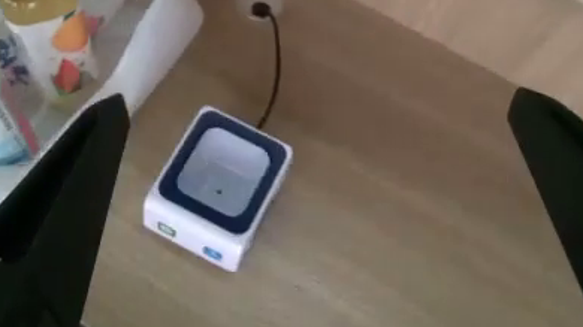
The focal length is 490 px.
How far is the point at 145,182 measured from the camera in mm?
470

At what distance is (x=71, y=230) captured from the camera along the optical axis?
3.57 inches

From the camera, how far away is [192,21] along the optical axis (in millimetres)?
525

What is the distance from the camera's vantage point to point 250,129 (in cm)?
48.1

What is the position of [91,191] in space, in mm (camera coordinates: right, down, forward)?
(-42, 6, 101)

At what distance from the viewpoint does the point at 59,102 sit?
0.469 metres

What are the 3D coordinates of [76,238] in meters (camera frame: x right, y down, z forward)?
(-0.041, 0.014, 0.093)

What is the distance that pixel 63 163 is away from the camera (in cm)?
9.7

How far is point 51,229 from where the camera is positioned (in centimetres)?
8.3

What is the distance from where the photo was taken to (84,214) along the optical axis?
3.81 inches

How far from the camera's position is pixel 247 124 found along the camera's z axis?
51.7 centimetres

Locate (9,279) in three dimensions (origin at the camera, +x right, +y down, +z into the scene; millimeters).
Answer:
(-43, 18, 73)
